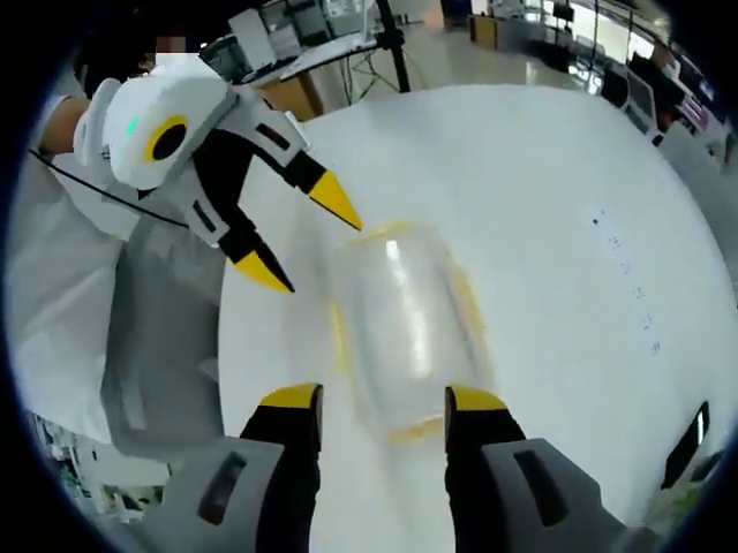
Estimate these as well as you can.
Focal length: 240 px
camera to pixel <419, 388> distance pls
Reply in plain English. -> It's roughly 22.5 centimetres from the lens.
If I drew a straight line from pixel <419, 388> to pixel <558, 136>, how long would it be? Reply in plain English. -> It's about 53.1 centimetres.
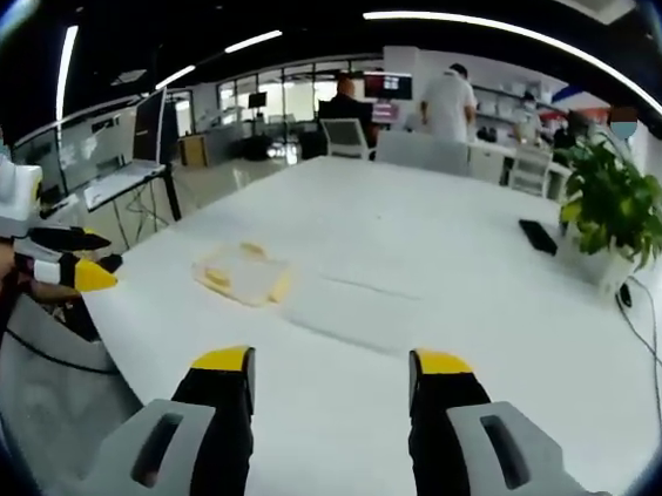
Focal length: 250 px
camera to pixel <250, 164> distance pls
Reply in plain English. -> It's roughly 438.0 centimetres from the lens.
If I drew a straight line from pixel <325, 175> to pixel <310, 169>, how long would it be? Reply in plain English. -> It's about 12.8 centimetres.
